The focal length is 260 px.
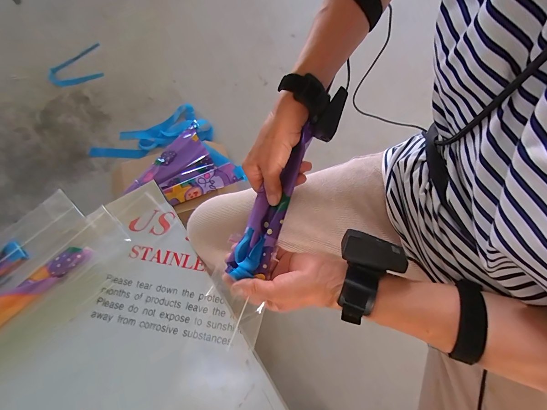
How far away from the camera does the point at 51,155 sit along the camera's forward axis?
1.03 metres

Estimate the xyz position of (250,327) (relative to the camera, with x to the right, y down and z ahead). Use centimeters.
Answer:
(-3.1, 16.4, 35.4)

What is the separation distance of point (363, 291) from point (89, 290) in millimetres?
422

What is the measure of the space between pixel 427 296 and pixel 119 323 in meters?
0.43

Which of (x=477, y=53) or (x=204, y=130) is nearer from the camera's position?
(x=477, y=53)

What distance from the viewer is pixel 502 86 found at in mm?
187

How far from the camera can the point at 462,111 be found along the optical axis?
23.0 centimetres

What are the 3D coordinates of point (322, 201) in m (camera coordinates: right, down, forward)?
(0.075, -0.006, 0.404)

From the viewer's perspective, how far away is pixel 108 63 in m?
1.25

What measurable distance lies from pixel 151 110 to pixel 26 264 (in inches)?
34.51

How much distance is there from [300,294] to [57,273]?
400mm

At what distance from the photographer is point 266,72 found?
3.862ft

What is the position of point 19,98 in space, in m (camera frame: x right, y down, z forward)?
(-1.147, -0.483, 1.194)

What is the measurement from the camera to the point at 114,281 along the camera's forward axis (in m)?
0.44

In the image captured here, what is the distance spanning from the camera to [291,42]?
123.5 cm

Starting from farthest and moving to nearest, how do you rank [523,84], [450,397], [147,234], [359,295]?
[147,234], [450,397], [359,295], [523,84]

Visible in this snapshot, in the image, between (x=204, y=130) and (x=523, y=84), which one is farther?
(x=204, y=130)

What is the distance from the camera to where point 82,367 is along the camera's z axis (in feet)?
1.29

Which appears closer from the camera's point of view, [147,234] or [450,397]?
[450,397]

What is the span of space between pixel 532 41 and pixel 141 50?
5.057ft

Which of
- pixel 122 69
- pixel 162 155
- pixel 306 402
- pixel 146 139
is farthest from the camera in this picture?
pixel 122 69

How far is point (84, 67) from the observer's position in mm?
1220

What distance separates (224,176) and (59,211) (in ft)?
1.60
